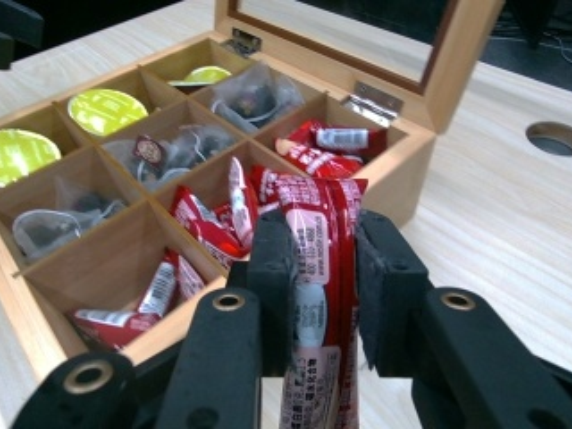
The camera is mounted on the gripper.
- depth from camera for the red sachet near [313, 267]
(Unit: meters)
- ~0.084 meters
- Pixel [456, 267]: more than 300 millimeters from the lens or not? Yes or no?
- No
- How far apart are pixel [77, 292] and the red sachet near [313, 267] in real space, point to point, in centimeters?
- ~17.0 centimeters
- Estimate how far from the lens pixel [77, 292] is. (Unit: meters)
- ~0.204 meters
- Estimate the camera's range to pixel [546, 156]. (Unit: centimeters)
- ~32.3 centimeters
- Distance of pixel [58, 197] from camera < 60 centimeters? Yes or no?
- Yes
